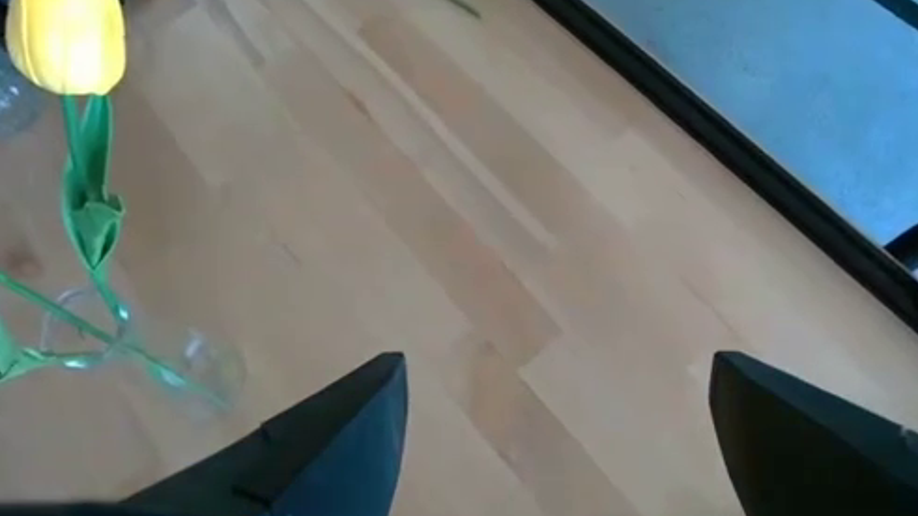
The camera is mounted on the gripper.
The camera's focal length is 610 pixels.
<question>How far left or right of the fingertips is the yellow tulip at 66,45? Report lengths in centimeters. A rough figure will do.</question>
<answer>left: 16 cm</answer>
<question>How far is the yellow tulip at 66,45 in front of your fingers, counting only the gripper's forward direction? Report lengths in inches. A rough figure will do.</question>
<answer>5 in</answer>
